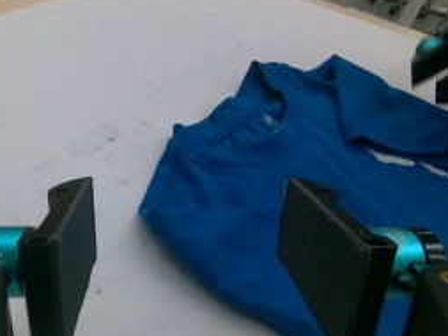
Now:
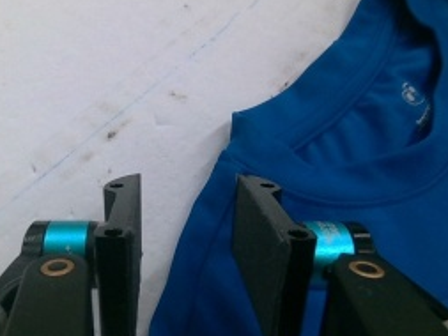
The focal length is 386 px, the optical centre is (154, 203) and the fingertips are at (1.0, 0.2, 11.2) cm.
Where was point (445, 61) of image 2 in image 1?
[288, 106]
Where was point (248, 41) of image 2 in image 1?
[183, 99]
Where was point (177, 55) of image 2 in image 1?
[144, 105]
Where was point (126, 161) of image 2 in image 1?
[120, 150]
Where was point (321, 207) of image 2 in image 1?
[222, 166]
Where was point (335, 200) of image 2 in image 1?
[228, 163]
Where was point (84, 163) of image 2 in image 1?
[97, 151]
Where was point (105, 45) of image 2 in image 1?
[104, 100]
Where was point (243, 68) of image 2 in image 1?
[181, 111]
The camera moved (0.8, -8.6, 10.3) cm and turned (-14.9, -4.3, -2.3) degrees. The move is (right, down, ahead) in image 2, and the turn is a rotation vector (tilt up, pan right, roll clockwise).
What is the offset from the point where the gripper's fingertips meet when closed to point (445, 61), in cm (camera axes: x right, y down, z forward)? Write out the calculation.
Match in image 1: (288, 106)
Lens distortion: small
Without the rotation = (288, 106) rotated by (14.9, 4.3, 2.3) degrees = (345, -9)
Shift in x = 345 - 445 = -100 px
Pixels from centre = 345 - 154 = 191 px
Depth = (focal length × move right - pixels from centre × move ahead) / shift = (386 × 0.8 - 191 × 10.3) / (-100) = (308.8 - 1967.3) / (-100) = -1658.5 / (-100) = 16.6 cm
Right of the camera ≈ 12.7 cm
Down from the camera ≈ -6.2 cm
Offset = (right, down, depth) - fingertips = (12.7, -6.2, 16.6) - (1.0, 0.2, 11.2) = (11.7, -6.4, 5.4) cm
Is that point where the fingertips would close? no
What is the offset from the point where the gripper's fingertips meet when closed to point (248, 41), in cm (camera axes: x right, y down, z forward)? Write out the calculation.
Match in image 1: (183, 99)
Lens distortion: small
Without the rotation = (183, 99) rotated by (14.9, 4.3, 2.3) degrees = (224, -19)
Shift in y = -19 - 41 = -60 px
Pixels from centre = -19 - 203 = -222 px
Depth = (focal length × move down - pixels from centre × move ahead) / shift = (386 × (-8.6) - (-222) × 10.3) / (-60) = (-3319.6 - (-2286.6)) / (-60) = -1033 / (-60) = 17.2 cm
Right of the camera = (x - centre x) × depth / focal length = (248 - 154) × 17.2 / 386 = 4.2 cm
Down from the camera = (y - centre y) × depth / focal length = (41 - 203) × 17.2 / 386 = -7.2 cm
Offset = (right, down, depth) - fingertips = (4.2, -7.2, 17.2) - (1.0, 0.2, 11.2) = (3.2, -7.4, 6.0) cm
Is that point where the fingertips would close? no
